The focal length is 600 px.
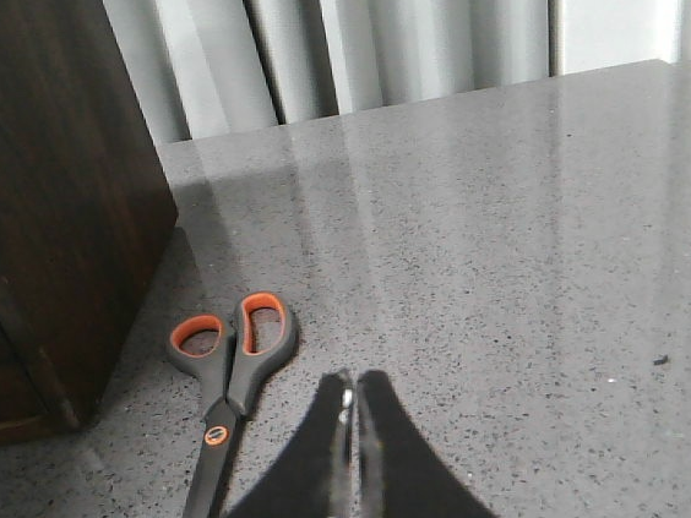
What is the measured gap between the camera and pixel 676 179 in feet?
1.441

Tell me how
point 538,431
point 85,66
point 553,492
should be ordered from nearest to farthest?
1. point 553,492
2. point 538,431
3. point 85,66

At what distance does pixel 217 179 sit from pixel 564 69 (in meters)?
0.420

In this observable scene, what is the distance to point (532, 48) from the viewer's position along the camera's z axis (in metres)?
0.686

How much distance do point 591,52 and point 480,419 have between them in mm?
560

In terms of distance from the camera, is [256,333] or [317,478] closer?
[317,478]

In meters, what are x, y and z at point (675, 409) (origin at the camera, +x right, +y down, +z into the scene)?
(0.143, 0.065, 0.260)

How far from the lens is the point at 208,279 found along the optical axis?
430mm

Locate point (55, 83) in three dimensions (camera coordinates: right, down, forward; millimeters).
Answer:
(-157, -95, 328)

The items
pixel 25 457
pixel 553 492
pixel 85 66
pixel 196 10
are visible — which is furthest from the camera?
pixel 196 10

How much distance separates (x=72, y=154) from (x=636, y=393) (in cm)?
31.3

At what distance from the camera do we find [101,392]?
1.087ft

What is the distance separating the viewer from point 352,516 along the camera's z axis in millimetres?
100

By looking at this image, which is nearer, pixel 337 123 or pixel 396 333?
pixel 396 333

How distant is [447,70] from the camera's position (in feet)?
2.298

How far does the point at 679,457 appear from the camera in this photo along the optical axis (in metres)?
0.240

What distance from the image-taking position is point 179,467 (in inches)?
11.13

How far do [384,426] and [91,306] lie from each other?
28.4 centimetres

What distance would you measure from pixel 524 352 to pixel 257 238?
242 mm

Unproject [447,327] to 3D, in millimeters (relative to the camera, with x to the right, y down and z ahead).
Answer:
(58, 39, 337)

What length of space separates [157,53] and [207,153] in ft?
0.466

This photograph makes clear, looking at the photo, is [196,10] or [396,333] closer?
[396,333]

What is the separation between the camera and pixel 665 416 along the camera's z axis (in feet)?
0.846
